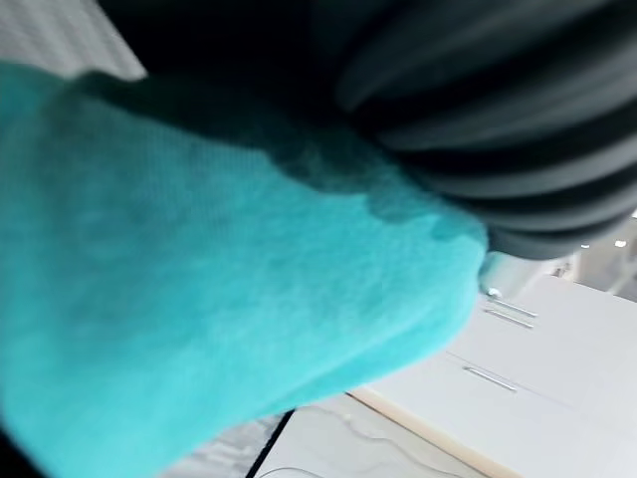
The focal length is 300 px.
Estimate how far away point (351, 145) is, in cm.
7.1
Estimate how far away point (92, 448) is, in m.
0.063
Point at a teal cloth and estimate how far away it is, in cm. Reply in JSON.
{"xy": [220, 263], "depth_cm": 6.6}
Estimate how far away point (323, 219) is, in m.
0.071
